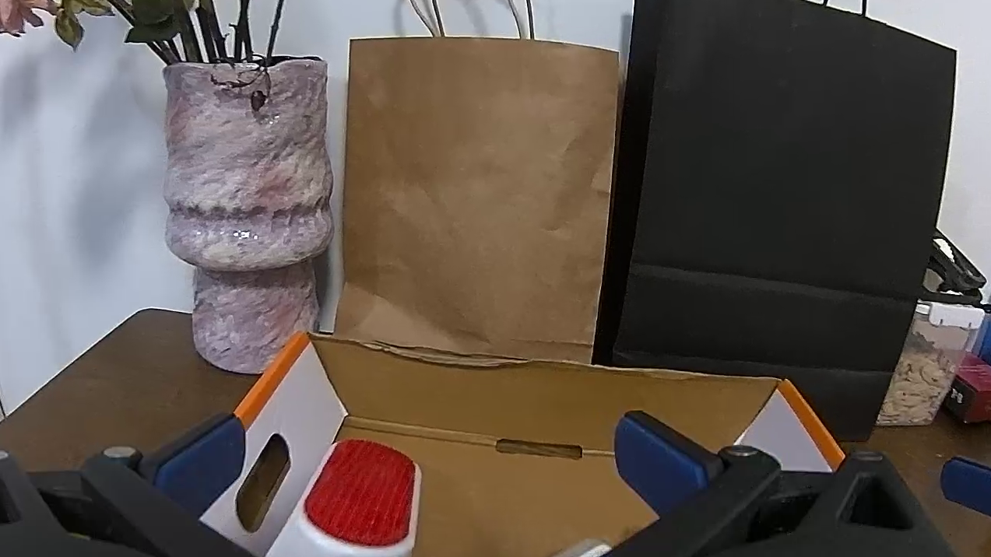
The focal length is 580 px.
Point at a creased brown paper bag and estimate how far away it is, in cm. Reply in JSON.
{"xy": [479, 145], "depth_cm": 40.9}
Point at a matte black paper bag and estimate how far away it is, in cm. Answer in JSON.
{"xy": [782, 138], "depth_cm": 32.9}
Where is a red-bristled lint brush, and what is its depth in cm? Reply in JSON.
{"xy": [354, 521], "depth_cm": 23.1}
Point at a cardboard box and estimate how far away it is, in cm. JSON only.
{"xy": [510, 443], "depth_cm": 38.2}
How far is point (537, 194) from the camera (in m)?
0.406
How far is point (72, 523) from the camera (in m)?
0.079
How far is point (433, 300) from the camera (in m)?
0.445
